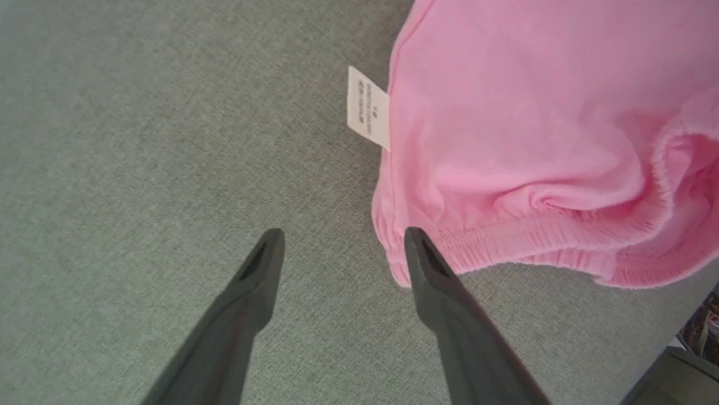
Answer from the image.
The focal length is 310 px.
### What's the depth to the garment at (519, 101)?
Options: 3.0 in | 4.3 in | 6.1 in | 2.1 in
6.1 in

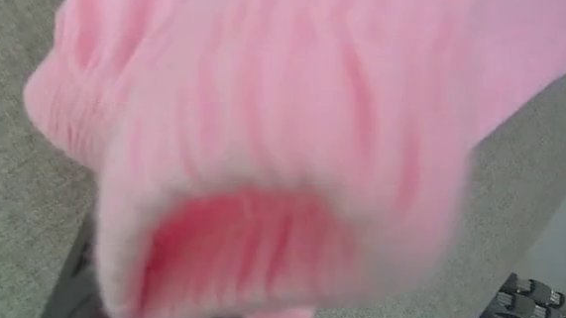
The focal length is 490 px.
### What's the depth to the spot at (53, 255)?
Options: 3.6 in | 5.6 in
5.6 in

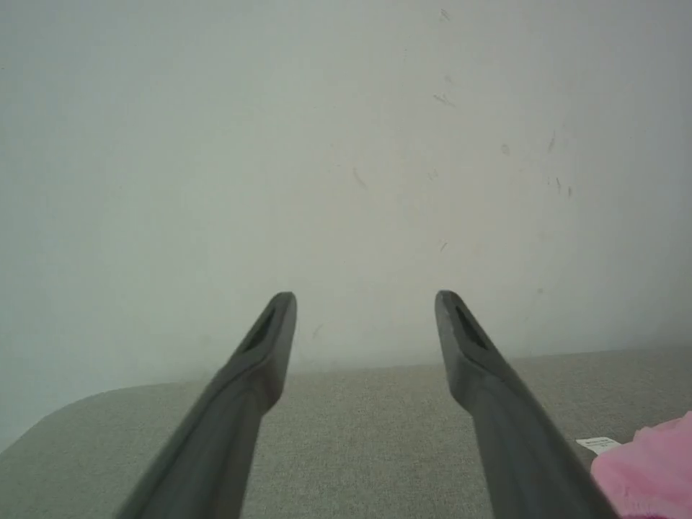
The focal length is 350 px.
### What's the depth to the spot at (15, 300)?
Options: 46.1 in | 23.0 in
23.0 in

